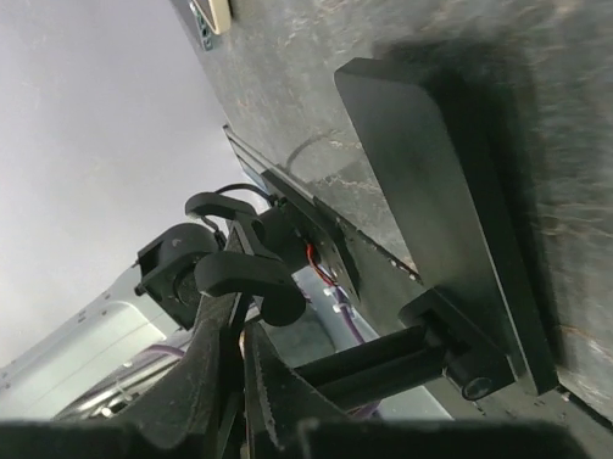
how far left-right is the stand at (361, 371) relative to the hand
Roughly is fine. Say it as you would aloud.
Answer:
right four centimetres
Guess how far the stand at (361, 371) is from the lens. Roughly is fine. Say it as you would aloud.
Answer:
seventeen centimetres
